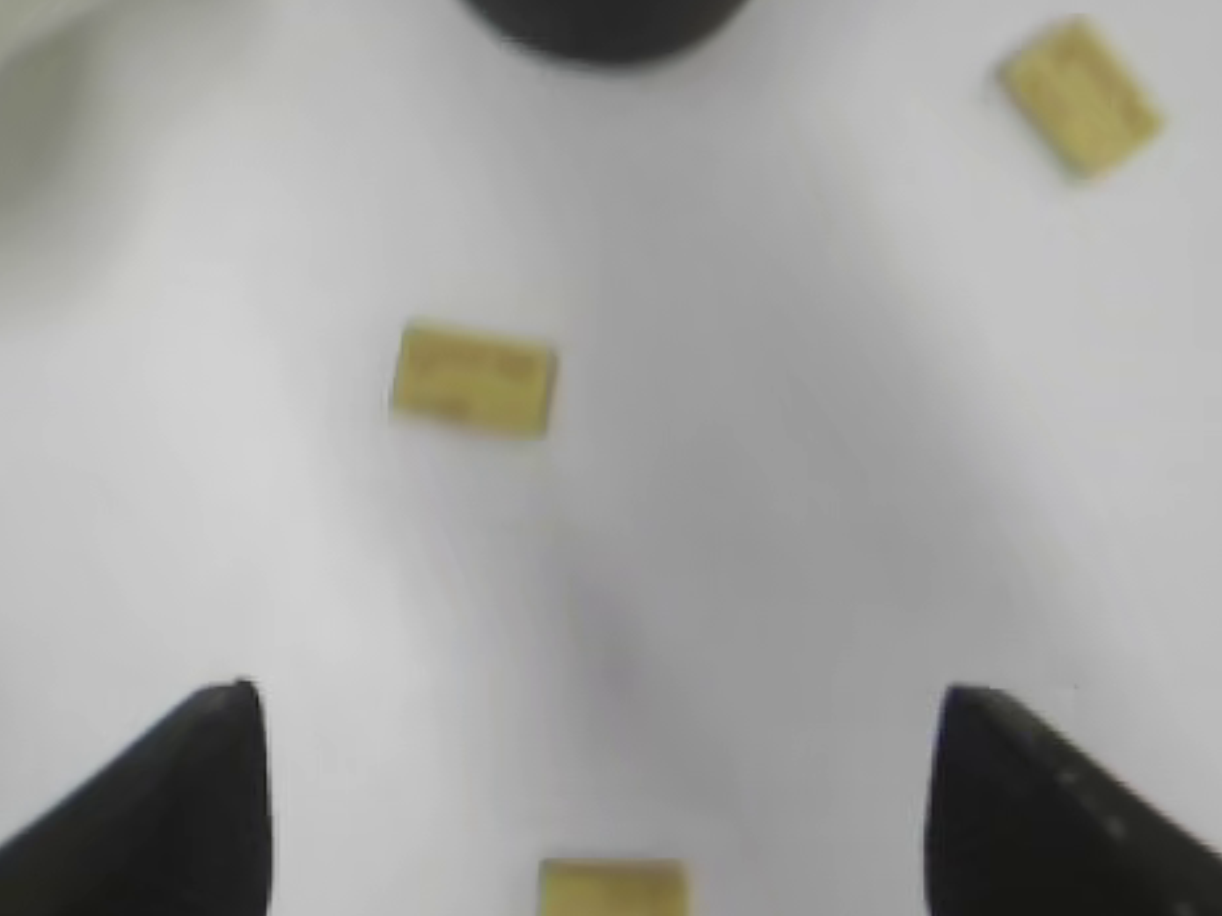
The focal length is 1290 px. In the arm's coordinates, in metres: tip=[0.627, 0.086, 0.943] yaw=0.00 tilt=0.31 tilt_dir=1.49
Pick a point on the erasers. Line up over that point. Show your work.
Erasers: pixel (473, 376)
Spot straight below the gripper: (564, 542)
Offset right in the picture ≈ -0.019 m
Offset up in the picture ≈ 0.037 m
Picture right, in the arm's axes = (cos(yaw), sin(yaw)) = (cos(0.00), sin(0.00)) = (1.000, 0.000)
Picture up, in the arm's axes = (-sin(yaw), cos(yaw)) = (0.000, 1.000)
Move = offset right × picture right + offset up × picture up = -0.019 × (1.000, 0.000) + 0.037 × (0.000, 1.000) = (-0.019, 0.037) m
Target = tip + move = (0.627, 0.086) + (-0.019, 0.037) = (0.608, 0.123) m
Length of the move = √((-0.019)² + 0.037²) = 0.042 m
Lined up before moving (within 0.02 m)? 0.042 ≥ 0.02, so no
